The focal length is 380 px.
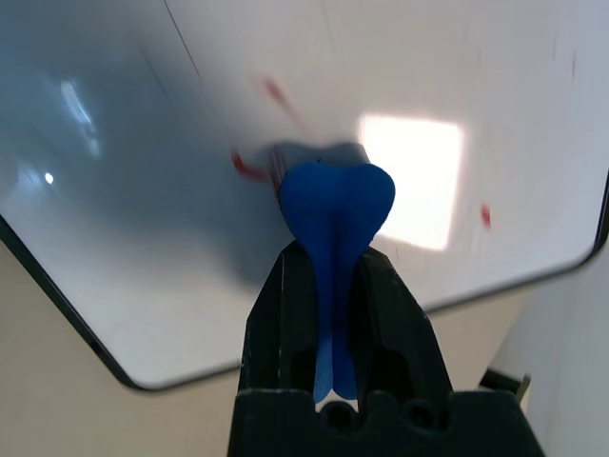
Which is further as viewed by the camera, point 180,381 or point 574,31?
point 180,381

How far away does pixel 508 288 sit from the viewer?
0.155 m

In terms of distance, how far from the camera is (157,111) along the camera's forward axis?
0.101m

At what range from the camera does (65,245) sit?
115mm

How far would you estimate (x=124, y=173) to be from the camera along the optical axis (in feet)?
0.354

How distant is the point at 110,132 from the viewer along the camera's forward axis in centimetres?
10.2

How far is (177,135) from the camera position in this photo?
4.13 inches

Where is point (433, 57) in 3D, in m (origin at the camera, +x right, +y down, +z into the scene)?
(0.037, -0.047, 0.103)

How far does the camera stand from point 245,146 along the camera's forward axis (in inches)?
4.29

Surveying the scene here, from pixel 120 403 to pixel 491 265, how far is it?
15.1 centimetres

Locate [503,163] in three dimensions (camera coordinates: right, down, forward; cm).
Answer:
(6.8, -2.1, 12.3)

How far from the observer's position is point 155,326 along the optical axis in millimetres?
136

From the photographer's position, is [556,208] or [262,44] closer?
[262,44]

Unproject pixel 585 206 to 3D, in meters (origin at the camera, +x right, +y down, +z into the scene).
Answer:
(0.106, -0.008, 0.137)

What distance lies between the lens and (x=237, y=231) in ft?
0.402

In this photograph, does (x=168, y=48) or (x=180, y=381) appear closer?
(x=168, y=48)

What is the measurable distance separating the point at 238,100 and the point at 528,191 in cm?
10.4

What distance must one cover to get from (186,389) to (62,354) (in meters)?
0.053

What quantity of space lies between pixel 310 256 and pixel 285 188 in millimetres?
20

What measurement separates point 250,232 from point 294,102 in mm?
44

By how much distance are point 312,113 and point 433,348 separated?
0.227 feet
